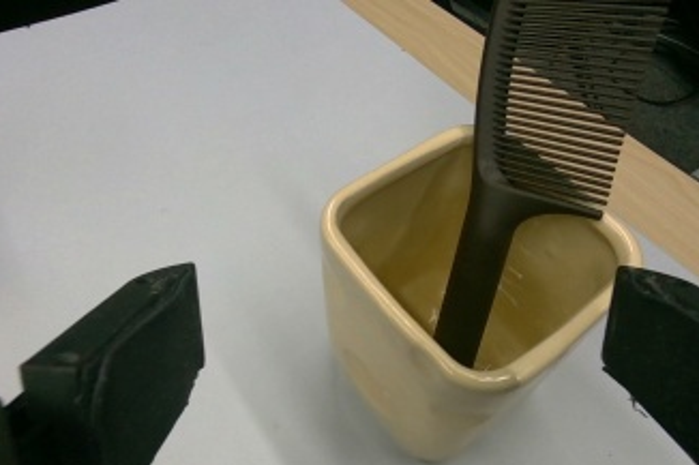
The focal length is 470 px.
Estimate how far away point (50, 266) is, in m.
0.26
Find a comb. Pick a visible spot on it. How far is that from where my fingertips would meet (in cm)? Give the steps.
Where the fingertips would meet: pixel (400, 283), depth ~ 11.2 cm
Comb: pixel (526, 176), depth ~ 15.4 cm
Ahead = object depth - fingertip depth = 15.4 - 11.2 = 4.2 cm
Right of the fingertips ~ 4.5 cm
Down from the fingertips ~ -3.3 cm
Straight-line distance = sqrt(ahead**2 + right**2 + down**2) = sqrt(4.2**2 + 4.5**2 + (-3.3)**2) = 7.0 cm
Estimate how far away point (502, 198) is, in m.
0.15
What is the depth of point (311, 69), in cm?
36.8
